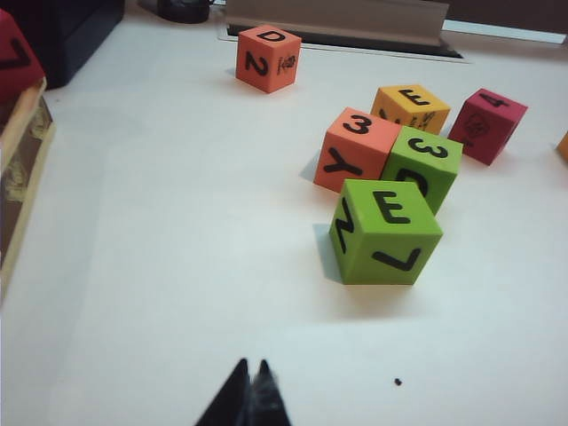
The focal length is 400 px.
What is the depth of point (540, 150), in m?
0.45
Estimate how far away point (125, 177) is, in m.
0.31
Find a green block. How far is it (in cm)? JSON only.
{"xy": [385, 232], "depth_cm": 23.5}
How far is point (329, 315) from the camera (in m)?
0.24
